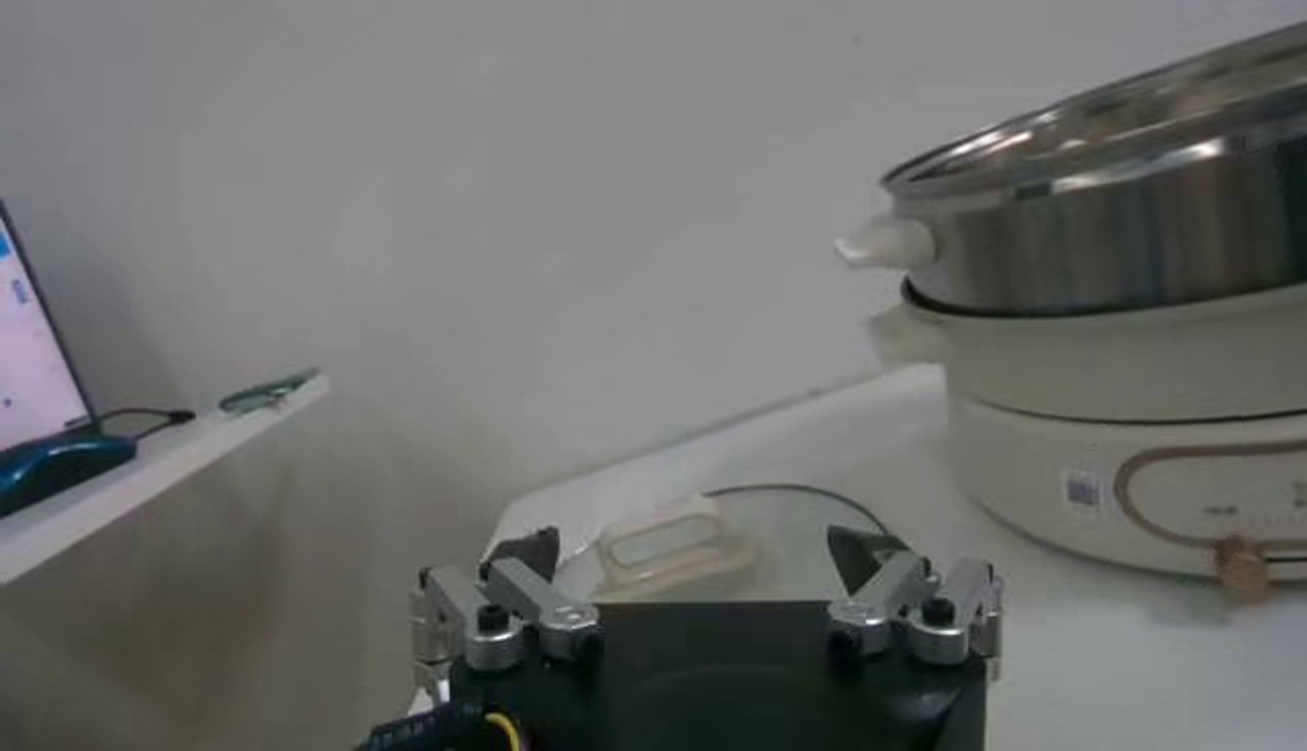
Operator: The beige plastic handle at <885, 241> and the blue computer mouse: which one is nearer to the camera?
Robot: the beige plastic handle
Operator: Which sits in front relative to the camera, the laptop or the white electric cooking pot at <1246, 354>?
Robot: the white electric cooking pot
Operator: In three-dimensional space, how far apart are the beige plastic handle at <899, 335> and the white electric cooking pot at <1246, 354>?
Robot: 165 mm
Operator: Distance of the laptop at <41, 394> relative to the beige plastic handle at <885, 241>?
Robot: 786 mm
